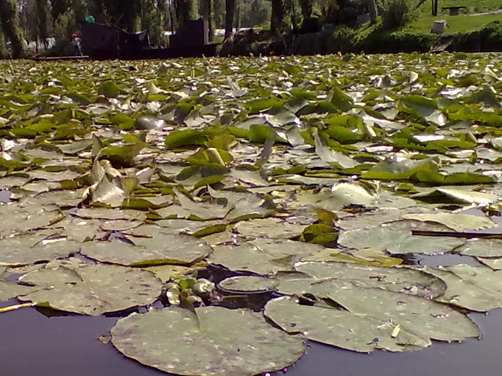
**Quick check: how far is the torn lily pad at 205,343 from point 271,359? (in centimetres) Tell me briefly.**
I get 6.9 cm.

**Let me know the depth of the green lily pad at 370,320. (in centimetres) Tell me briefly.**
I'd estimate 81.7 cm.

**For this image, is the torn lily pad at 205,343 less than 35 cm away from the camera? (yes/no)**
No.

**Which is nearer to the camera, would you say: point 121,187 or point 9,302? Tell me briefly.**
Point 9,302 is closer to the camera.

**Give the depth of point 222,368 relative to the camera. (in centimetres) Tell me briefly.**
79.1 cm or so.

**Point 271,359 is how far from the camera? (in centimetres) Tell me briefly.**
That's 79.6 cm.

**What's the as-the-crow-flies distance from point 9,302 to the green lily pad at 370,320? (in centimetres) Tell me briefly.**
About 38.6 cm apart.

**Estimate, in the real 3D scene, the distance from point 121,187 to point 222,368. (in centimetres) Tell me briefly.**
Close to 29.4 cm.

